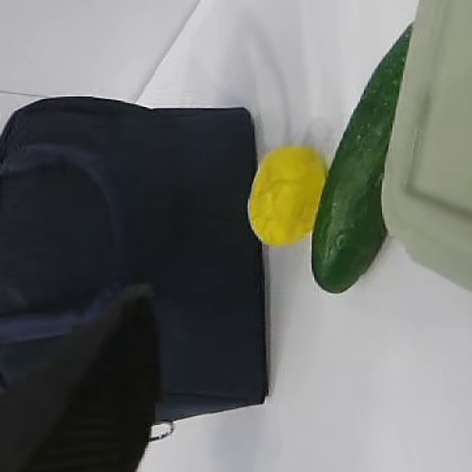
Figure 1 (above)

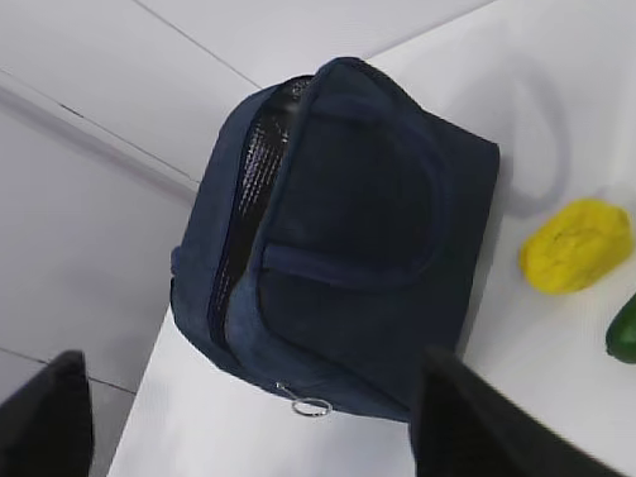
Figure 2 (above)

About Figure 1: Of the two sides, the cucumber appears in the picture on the right.
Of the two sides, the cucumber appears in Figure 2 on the right.
